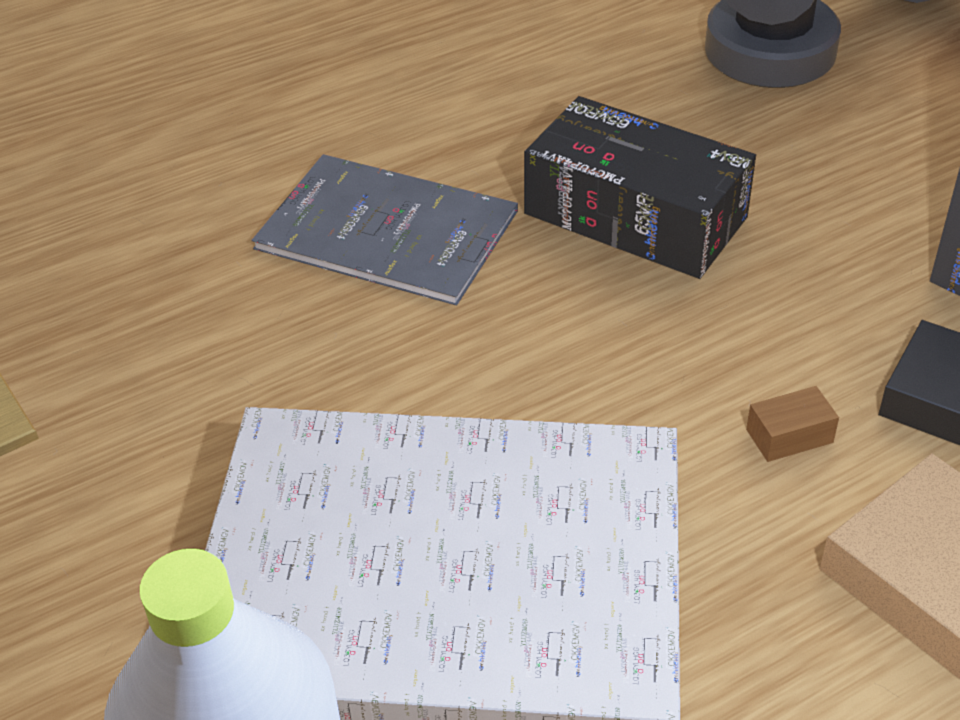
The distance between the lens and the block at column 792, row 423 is 916 millimetres.
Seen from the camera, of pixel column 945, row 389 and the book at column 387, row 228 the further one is the book at column 387, row 228.
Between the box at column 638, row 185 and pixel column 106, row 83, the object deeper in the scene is pixel column 106, row 83.
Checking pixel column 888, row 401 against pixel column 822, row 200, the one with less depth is pixel column 888, row 401.
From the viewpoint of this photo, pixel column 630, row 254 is 1075 millimetres away.
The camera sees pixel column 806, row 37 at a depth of 1217 millimetres.
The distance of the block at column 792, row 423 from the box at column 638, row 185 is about 224 millimetres.
